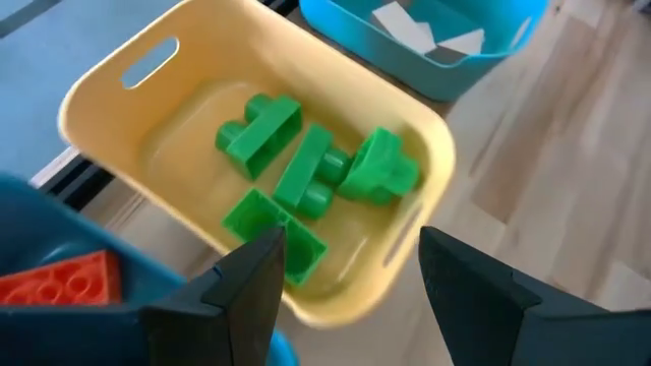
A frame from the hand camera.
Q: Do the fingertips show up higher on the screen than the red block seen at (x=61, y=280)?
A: Yes.
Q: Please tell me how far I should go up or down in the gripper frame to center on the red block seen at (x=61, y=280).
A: It's 0.067 m down.
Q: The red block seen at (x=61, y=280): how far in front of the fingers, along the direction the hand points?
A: It's 0.071 m.
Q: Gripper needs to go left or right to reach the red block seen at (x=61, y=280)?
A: left
